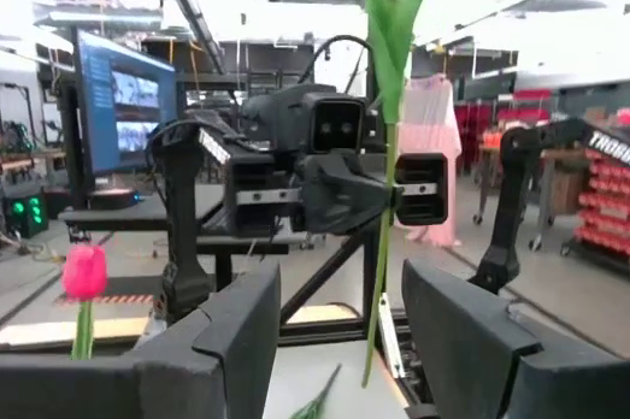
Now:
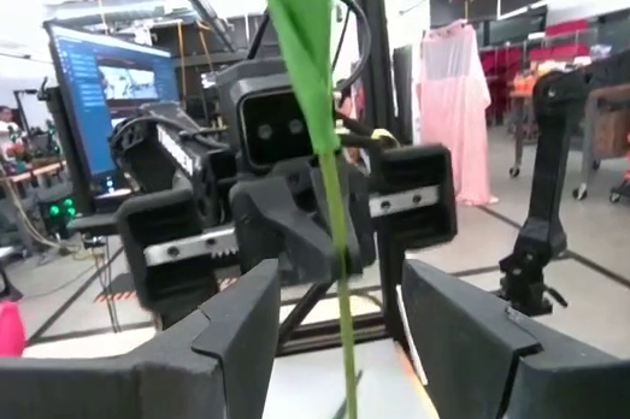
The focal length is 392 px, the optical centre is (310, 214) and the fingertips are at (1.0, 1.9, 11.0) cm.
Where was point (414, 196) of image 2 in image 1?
[421, 187]
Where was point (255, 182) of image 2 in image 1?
[321, 155]
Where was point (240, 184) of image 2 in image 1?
[309, 156]
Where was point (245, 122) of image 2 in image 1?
[315, 119]
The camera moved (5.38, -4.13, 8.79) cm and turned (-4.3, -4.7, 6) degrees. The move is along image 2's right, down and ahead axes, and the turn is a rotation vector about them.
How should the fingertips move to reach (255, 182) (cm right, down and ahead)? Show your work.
Match in image 1: (321, 155)
Lens distortion: small
Corrected for the turn = (321, 155) rotated by (4.3, 4.7, -6) degrees = (346, 122)
Disparity in x = 346 - 255 = 91 px
Pixels from centre = 346 - 310 = 36 px
Depth = (focal length × move right - pixels from centre × move ahead) / disparity = (392 × 5.38 - 36 × 8.79) / 91 = (2108.96 - 316.44) / 91 = 1792.52 / 91 = 19.7 cm
Right of the camera = (x - centre x) × depth / focal length = (255 - 310) × 19.7 / 392 = -2.8 cm
Down from the camera = (y - centre y) × depth / focal length = (182 - 214) × 19.7 / 392 = -1.6 cm
Offset = (right, down, depth) - fingertips = (-2.8, -1.6, 19.7) - (1.0, 1.9, 11.0) = (-3.8, -3.5, 8.7) cm
Between the fingers? no
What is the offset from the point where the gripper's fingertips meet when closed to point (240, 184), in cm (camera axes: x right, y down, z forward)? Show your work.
Match in image 1: (309, 156)
Lens distortion: small
Corrected for the turn = (309, 156) rotated by (4.3, 4.7, -6) degrees = (334, 124)
Disparity in x = 334 - 240 = 94 px
Pixels from centre = 334 - 310 = 24 px
Depth = (focal length × move right - pixels from centre × move ahead) / disparity = (392 × 5.38 - 24 × 8.79) / 94 = (2108.96 - 210.96) / 94 = 1898 / 94 = 20.2 cm
Right of the camera = (x - centre x) × depth / focal length = (240 - 310) × 20.2 / 392 = -3.6 cm
Down from the camera = (y - centre y) × depth / focal length = (184 - 214) × 20.2 / 392 = -1.5 cm
Offset = (right, down, depth) - fingertips = (-3.6, -1.5, 20.2) - (1.0, 1.9, 11.0) = (-4.6, -3.4, 9.2) cm
Between the fingers? no
